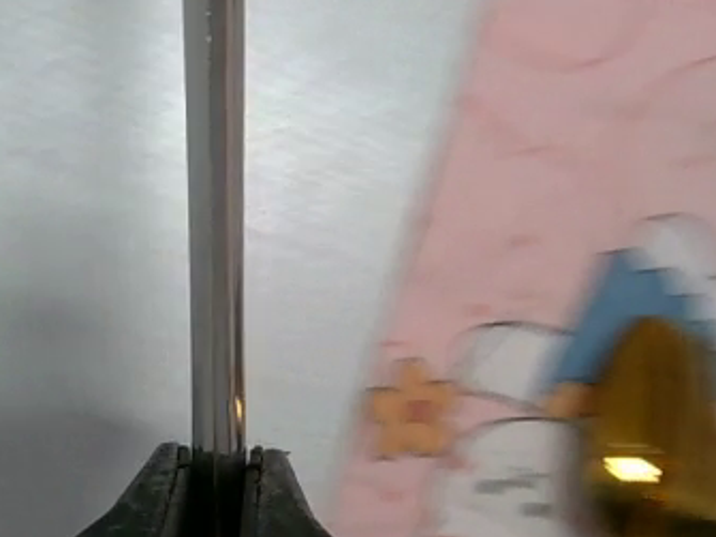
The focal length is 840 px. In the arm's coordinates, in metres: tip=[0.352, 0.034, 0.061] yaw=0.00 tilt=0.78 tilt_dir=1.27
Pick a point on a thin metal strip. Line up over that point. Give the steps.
Thin metal strip: at (210, 174)
Where the gripper would land: (225, 468)
Gap right in the image ≈ 0.008 m
Gap up in the image ≈ 0.055 m
Image right, in the arm's axes = (cos(yaw), sin(yaw)) = (cos(0.00), sin(0.00)) = (1.000, 0.000)
Image up, in the arm's axes = (-sin(yaw), cos(yaw)) = (0.000, 1.000)
Move = gap right × image right + gap up × image up = 0.008 × (1.000, 0.000) + 0.055 × (0.000, 1.000) = (0.008, 0.055) m
New position = tip + move = (0.352, 0.034) + (0.008, 0.055) = (0.360, 0.089) m
Length of the move = √(0.008² + 0.055²) = 0.056 m
Lined up before moving (within 0.02 m)? 0.056 ≥ 0.02, so no
